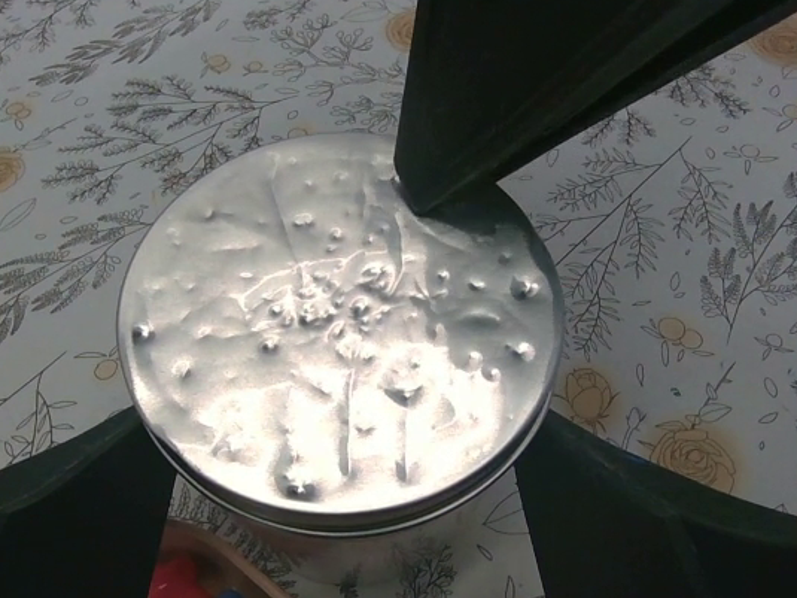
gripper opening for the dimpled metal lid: 8.0cm
